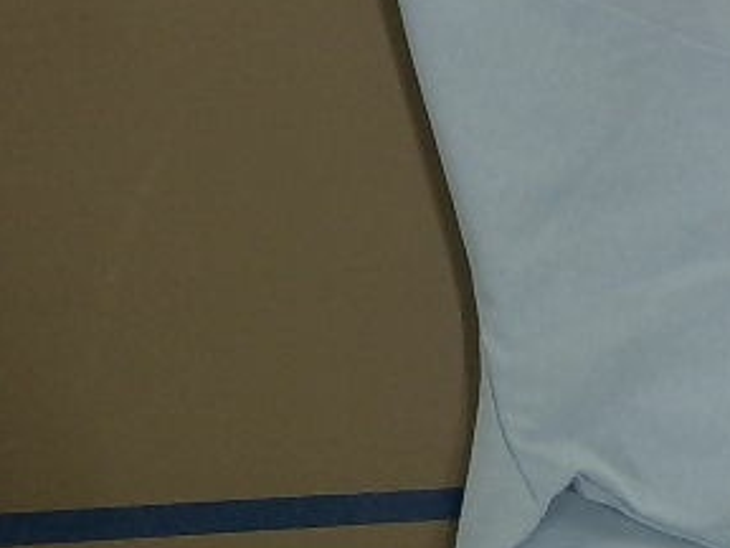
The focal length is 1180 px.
Work out how far the point at x=305, y=115 is from the camera's viewpoint. Round it.
about 42 centimeters
Work out how far the point at x=231, y=206 is from the camera's viewpoint. Round it.
about 40 centimeters
Work out how far the point at x=361, y=82 is from the camera's viewpoint. Round it.
about 43 centimeters
